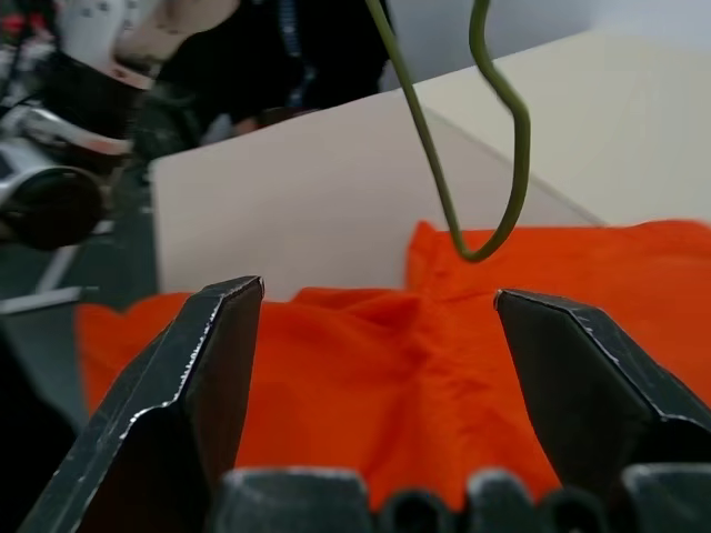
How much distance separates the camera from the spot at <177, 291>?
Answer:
38.9 cm
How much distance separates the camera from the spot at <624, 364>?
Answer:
6.4 cm
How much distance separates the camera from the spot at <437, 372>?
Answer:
26.2 cm
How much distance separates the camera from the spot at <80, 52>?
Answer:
28.3 cm
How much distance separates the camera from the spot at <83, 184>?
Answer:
30.8 cm
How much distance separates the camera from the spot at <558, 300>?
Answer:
8.3 cm
